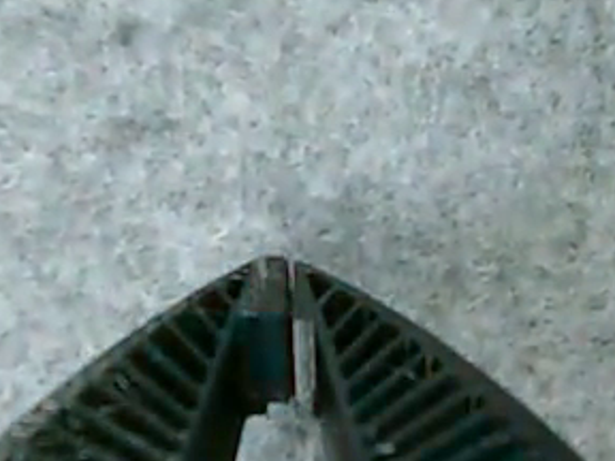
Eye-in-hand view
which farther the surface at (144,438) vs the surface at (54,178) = The surface at (54,178).
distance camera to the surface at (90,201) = 140 mm.
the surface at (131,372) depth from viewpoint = 107 mm.
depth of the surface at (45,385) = 144 mm.
